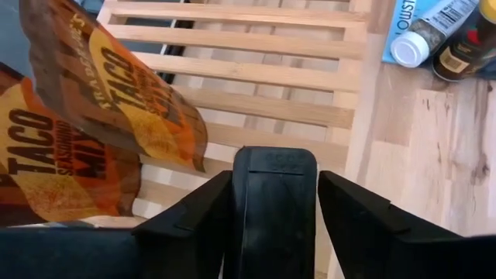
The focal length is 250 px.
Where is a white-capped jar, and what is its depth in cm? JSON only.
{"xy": [415, 42], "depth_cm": 29.9}
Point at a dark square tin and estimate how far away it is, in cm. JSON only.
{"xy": [275, 213], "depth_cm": 8.2}
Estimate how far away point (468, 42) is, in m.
0.266
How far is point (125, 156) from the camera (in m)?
0.184
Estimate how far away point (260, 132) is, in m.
0.183
